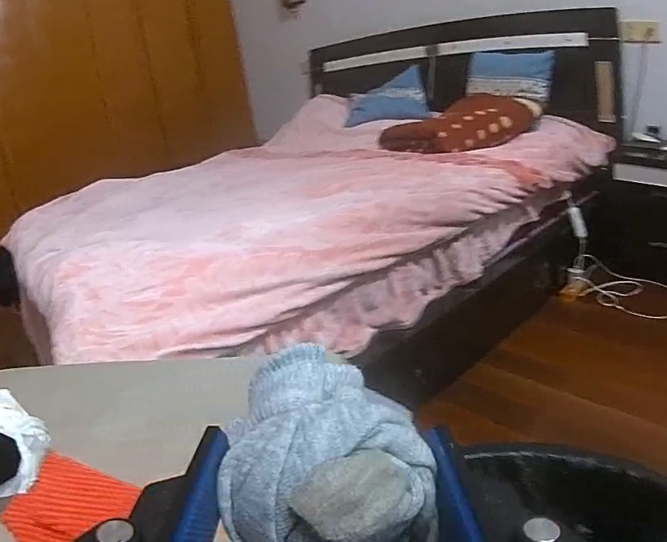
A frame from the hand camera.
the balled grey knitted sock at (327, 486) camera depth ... 0.09 m
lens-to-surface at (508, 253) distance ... 1.40 m
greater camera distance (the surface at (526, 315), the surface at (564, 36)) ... the surface at (564, 36)
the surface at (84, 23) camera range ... 2.80 m
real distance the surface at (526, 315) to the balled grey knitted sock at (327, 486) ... 1.55 m
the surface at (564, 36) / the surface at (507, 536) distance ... 2.26 m
